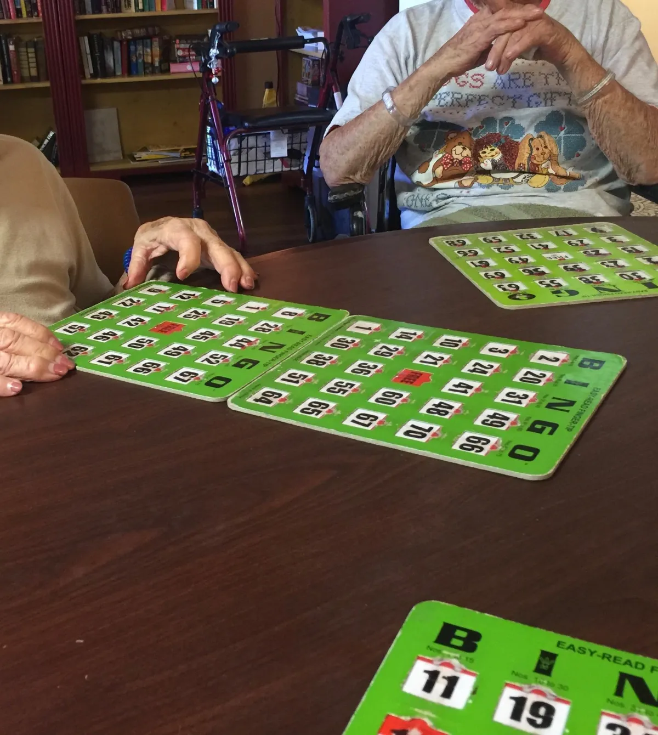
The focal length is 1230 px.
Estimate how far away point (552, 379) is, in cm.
74.5
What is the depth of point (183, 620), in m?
0.660
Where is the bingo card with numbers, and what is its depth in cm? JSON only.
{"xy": [440, 393], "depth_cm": 73.8}
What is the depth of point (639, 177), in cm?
99.2
